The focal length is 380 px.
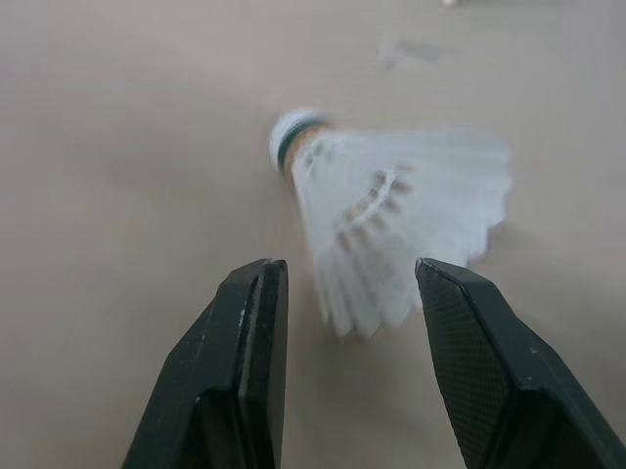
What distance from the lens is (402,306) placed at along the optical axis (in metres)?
0.111

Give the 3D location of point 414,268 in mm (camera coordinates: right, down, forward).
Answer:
(32, 10, 121)

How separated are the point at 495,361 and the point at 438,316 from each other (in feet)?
0.075

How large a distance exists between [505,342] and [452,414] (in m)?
0.023

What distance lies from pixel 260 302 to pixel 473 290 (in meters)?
0.041

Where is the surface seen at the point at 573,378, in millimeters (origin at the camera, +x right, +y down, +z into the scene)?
(42, 23, 61)

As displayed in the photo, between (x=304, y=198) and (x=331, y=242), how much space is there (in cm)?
1.9

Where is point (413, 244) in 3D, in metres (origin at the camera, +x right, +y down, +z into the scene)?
(0.033, 0.003, 0.126)

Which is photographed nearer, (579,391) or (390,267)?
(579,391)

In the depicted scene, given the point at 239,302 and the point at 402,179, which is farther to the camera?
the point at 402,179

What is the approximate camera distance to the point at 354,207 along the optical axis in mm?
130

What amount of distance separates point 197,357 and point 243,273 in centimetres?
2.3

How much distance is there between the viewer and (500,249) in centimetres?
13.6

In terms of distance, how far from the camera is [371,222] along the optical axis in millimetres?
128

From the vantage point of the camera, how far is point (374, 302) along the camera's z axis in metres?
0.111

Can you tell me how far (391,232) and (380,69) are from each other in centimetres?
11.5

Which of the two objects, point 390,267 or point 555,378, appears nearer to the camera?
point 555,378

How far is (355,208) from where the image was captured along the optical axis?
13.0 centimetres

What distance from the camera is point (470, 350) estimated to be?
68mm

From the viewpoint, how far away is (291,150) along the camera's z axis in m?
0.143

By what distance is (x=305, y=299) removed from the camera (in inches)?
4.44
